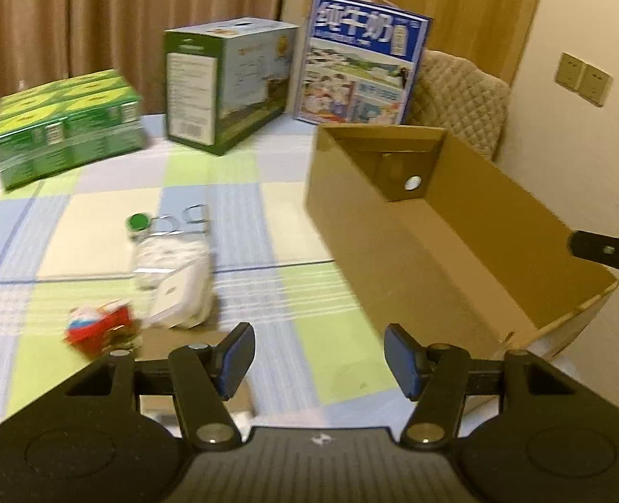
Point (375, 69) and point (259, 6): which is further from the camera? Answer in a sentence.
It's point (259, 6).
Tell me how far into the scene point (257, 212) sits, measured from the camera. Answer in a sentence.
I'd estimate 477 mm.
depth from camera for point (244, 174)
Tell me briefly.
Roughly 542 mm from the viewpoint.
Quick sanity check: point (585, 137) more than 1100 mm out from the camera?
No
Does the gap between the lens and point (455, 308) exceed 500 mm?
No
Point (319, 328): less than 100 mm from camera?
No
